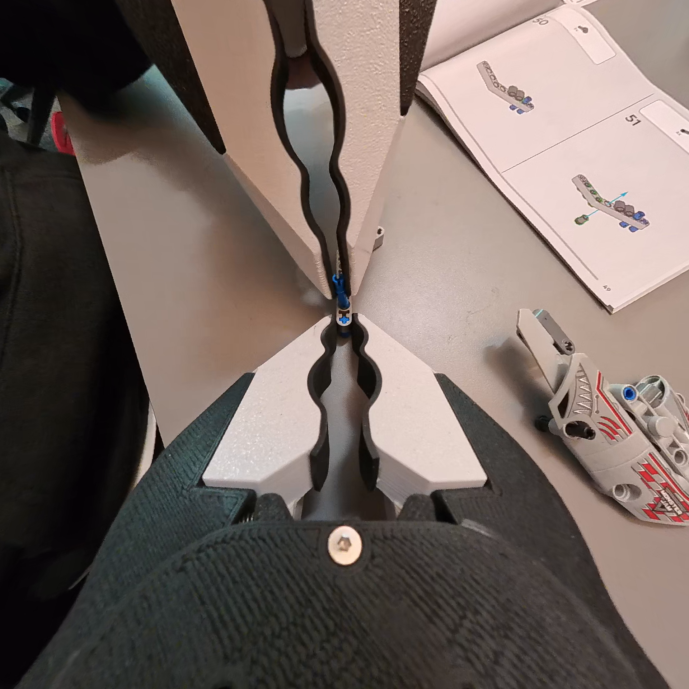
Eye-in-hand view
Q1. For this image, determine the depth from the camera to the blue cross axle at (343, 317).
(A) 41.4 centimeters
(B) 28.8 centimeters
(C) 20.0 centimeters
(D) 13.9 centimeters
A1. D

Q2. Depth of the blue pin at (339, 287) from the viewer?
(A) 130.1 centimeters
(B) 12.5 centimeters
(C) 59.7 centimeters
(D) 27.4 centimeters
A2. B

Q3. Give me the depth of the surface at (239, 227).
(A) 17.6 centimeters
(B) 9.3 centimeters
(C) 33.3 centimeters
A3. A

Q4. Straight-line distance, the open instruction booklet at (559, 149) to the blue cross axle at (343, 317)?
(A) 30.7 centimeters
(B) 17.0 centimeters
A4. B

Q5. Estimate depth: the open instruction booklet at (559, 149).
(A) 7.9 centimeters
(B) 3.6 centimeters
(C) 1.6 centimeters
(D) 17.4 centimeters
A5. D

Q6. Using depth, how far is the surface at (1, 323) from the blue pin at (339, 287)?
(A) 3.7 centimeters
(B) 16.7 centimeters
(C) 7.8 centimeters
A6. B

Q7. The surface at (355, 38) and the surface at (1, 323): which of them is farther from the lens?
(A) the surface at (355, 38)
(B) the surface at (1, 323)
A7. B

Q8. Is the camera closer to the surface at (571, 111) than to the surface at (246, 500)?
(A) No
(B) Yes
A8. A

